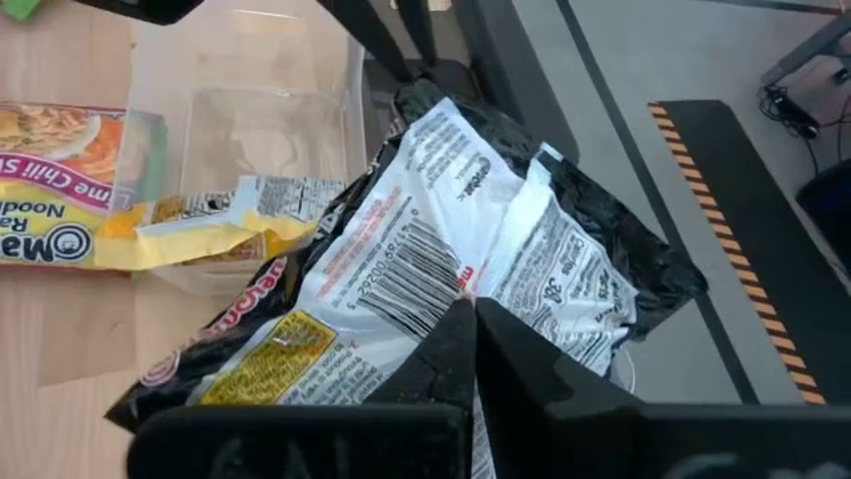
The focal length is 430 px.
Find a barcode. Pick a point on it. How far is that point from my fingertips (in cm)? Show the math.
Where the fingertips would meet: at (468, 317), depth: about 10.9 cm
Barcode: at (412, 294), depth: about 12.1 cm
Forward = object depth - fingertip depth = 12.1 - 10.9 = 1.2 cm
Right of the fingertips: about -1.4 cm
Down from the fingertips: about -0.4 cm
Straight-line distance = sqrt(forward^2 + right^2 + down^2) = sqrt(1.2^2 + (-1.4)^2 + (-0.4)^2) = 1.9 cm
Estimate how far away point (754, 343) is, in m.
1.431
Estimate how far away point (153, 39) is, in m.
0.346
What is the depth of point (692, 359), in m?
1.348
